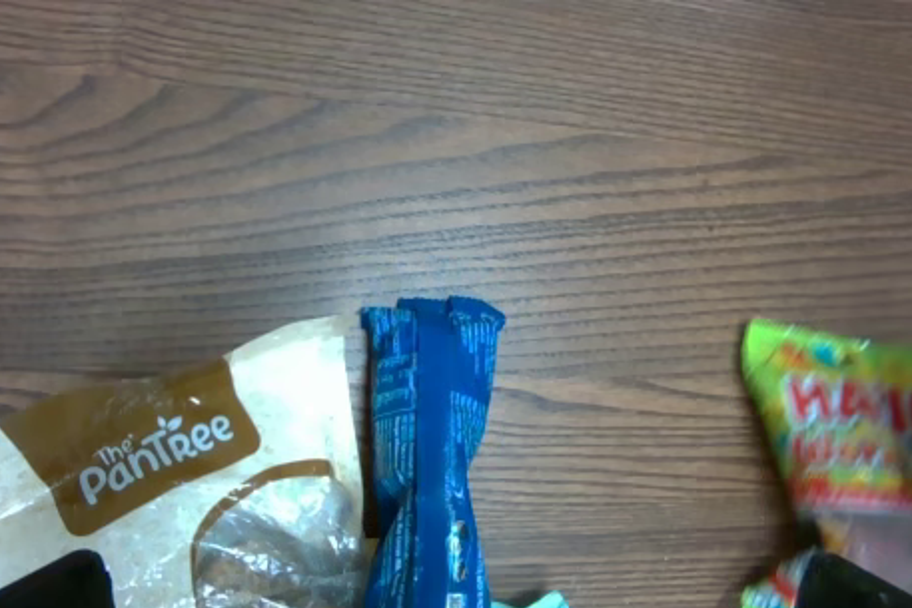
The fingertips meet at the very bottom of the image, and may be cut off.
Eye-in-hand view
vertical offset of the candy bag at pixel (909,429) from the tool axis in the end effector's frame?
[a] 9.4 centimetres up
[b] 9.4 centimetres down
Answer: b
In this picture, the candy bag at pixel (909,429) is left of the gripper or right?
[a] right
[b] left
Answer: a
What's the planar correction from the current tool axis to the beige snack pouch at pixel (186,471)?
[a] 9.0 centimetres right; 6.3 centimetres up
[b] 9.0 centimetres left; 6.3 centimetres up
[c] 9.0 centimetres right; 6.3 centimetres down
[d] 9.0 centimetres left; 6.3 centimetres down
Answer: d
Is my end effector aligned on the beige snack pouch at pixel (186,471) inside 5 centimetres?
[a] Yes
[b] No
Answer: b
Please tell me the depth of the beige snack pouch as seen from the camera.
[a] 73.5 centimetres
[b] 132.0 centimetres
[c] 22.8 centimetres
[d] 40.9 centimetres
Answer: c
